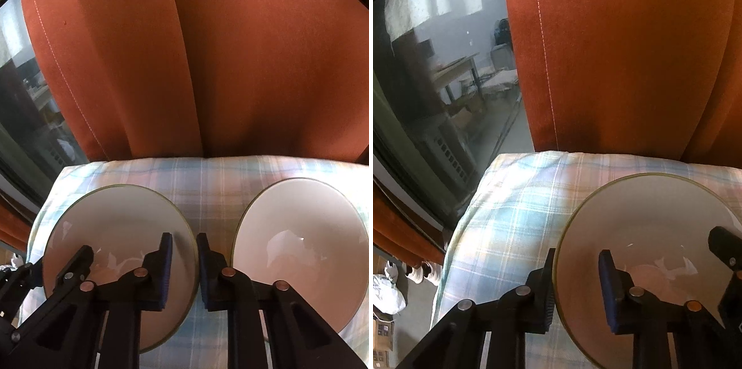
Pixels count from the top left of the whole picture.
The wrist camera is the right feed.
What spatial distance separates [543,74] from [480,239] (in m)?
0.189

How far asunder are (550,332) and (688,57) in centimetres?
25.6

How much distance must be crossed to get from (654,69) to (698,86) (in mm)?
46

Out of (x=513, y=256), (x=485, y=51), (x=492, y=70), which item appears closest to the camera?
(x=513, y=256)

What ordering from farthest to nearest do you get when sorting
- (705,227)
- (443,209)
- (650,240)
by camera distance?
(443,209) → (650,240) → (705,227)

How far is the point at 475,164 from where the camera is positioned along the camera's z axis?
1.312 metres

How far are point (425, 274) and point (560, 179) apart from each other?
3.513 ft

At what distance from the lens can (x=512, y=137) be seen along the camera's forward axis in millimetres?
1556

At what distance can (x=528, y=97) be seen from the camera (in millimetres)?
218

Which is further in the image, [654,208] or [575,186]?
[575,186]

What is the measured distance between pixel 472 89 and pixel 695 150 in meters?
2.148

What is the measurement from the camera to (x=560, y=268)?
0.090 m

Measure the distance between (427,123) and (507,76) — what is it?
2.895ft

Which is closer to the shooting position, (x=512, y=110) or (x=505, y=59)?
(x=512, y=110)

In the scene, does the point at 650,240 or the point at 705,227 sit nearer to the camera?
the point at 705,227

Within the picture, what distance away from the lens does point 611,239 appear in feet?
0.404

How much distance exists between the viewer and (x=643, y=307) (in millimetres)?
55

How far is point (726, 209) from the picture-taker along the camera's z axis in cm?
8.8

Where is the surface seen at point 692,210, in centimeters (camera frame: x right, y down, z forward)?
(9.2, 1.6, 10.8)

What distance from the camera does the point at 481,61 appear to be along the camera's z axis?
1.789 m

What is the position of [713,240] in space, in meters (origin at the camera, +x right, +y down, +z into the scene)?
(0.103, 0.036, 0.094)

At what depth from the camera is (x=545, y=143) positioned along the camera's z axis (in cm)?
26.8

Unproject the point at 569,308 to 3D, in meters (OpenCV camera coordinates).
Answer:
(0.005, 0.062, 0.082)
